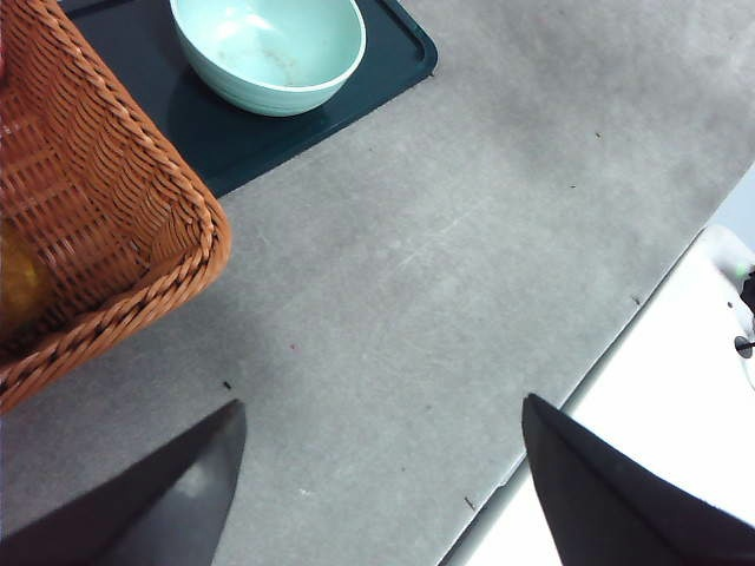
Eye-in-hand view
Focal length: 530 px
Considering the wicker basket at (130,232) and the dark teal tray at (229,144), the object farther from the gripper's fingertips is the dark teal tray.
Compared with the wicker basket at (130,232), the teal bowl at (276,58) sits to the right in the photo.
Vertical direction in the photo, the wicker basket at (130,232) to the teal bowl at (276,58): up.
